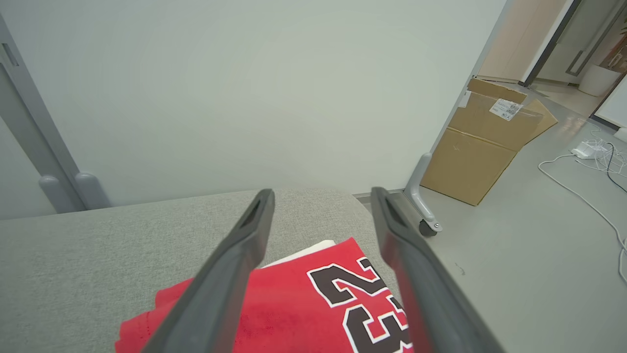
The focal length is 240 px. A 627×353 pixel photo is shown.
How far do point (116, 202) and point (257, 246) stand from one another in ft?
2.221

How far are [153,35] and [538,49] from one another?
4288 mm

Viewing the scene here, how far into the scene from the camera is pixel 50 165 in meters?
0.483

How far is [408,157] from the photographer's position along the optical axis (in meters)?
0.814

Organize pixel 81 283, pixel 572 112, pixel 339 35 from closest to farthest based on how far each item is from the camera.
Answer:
pixel 81 283 < pixel 339 35 < pixel 572 112

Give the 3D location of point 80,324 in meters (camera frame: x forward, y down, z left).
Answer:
(0.200, 0.131, 0.202)

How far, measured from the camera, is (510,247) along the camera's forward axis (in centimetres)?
87.4

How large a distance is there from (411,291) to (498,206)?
1274mm

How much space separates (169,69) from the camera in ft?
1.464

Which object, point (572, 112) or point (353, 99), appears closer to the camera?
point (353, 99)

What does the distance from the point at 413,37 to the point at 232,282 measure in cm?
64.6

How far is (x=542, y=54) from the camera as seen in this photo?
294.5cm

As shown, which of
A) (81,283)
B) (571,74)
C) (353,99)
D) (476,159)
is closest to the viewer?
(81,283)

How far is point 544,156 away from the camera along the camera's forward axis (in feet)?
4.883

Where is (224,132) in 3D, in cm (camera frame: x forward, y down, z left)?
(55.8, -9.7, 20.2)

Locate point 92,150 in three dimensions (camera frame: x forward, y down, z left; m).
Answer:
(0.492, -0.051, 0.456)

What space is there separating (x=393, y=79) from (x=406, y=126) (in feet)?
0.551

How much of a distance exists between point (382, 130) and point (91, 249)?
66.3cm

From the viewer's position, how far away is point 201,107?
0.507m

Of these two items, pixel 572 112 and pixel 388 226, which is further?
pixel 572 112

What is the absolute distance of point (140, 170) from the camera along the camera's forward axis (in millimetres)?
552

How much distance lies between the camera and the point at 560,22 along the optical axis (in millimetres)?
2722

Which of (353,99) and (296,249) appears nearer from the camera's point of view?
(296,249)
